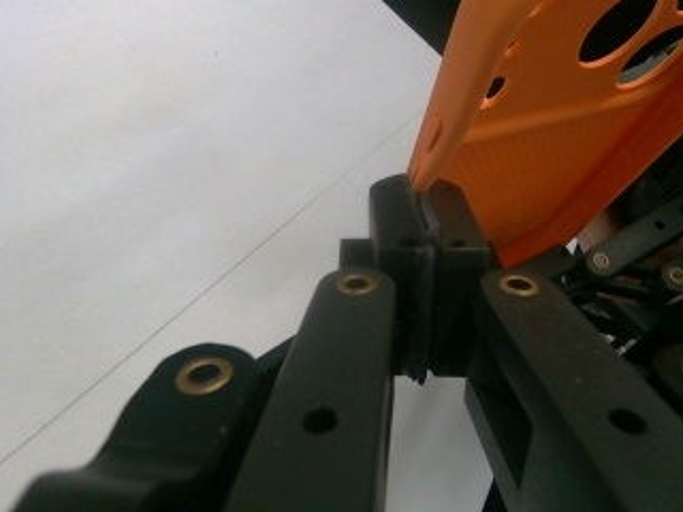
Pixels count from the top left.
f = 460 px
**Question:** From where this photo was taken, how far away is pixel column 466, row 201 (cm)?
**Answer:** 10.5

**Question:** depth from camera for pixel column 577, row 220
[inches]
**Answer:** 6.5

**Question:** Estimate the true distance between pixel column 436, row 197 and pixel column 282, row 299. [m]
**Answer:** 0.183

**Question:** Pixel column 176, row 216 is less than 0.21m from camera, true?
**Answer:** no

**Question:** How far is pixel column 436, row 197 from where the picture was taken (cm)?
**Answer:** 10.7

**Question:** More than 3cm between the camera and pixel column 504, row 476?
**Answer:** yes

